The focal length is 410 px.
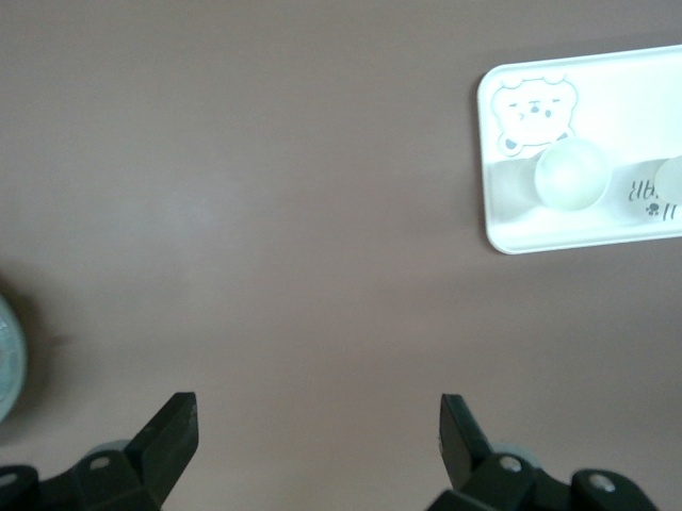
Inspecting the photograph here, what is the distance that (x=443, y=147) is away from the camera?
0.496 m

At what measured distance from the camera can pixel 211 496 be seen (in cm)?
55.6

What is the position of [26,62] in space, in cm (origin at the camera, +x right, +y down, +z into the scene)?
(-38.0, -23.7, 49.0)

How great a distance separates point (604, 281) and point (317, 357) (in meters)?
0.375

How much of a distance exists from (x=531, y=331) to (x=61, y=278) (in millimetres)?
602

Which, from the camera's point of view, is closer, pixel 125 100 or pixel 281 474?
pixel 125 100

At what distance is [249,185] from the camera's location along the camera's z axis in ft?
1.656

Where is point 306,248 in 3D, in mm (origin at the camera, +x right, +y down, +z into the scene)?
(-47, -14, 513)

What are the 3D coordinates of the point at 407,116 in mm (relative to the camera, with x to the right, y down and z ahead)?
(75, -172, 493)

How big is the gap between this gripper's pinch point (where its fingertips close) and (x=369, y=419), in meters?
0.405

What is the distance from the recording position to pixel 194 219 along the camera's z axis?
511 mm

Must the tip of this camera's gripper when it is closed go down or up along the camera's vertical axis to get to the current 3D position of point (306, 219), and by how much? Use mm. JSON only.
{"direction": "up", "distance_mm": 112}

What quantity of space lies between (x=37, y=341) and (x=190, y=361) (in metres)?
0.201

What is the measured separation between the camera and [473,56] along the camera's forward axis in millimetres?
484

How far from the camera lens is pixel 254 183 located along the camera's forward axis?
50.5cm

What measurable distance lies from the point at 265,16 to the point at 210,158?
17.8 cm

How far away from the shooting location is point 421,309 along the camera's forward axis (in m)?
0.520

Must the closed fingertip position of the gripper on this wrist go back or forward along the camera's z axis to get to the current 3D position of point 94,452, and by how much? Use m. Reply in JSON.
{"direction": "back", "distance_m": 0.056}

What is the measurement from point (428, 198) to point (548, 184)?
14.5 centimetres

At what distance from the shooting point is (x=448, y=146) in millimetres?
496

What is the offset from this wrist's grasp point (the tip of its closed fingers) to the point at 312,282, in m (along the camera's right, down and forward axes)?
(-0.029, -0.034, 0.354)

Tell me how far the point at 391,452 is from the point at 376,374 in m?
0.111

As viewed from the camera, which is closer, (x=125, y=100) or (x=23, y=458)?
(x=125, y=100)

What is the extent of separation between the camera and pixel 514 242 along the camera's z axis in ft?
1.653
